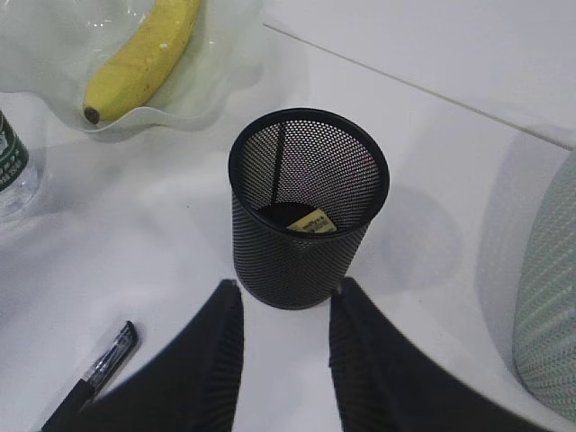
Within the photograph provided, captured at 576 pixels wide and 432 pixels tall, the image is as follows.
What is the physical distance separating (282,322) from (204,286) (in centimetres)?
5.6

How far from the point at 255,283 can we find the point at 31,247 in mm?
155

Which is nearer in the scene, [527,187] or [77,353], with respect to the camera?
[77,353]

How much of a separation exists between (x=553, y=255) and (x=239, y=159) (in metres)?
0.185

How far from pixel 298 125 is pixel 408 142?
158 mm

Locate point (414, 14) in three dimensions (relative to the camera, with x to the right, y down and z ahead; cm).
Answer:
(13.6, -20.2, 48.8)

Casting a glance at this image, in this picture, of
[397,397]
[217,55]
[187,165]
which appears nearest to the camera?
[397,397]

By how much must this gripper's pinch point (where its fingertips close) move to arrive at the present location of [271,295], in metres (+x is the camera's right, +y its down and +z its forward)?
(-0.010, 0.034, 0.152)

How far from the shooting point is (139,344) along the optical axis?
268 millimetres

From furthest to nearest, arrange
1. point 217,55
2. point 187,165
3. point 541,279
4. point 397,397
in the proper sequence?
point 217,55 → point 187,165 → point 541,279 → point 397,397

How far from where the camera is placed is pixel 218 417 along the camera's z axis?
82 millimetres

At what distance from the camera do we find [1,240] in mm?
298

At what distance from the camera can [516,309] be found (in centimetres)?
29.8

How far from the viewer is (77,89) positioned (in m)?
0.374

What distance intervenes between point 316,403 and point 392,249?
11.9cm

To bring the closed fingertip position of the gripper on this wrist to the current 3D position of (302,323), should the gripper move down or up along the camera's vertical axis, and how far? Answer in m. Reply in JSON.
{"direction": "down", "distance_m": 0.055}

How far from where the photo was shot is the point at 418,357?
8.0 centimetres

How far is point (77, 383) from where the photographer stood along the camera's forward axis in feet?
0.805

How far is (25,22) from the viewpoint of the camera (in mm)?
357

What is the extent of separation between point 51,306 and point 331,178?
0.631ft

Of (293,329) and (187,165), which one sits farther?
(187,165)

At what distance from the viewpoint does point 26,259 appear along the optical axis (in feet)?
0.959

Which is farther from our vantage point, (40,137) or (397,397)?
(40,137)

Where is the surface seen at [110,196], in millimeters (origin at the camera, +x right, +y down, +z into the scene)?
(-131, -2, 324)

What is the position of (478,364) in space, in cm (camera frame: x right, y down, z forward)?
(11.9, 10.5, 28.1)

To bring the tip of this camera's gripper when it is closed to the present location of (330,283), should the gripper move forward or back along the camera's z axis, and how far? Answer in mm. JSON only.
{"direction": "forward", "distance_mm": 150}

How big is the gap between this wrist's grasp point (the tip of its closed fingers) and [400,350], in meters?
0.045
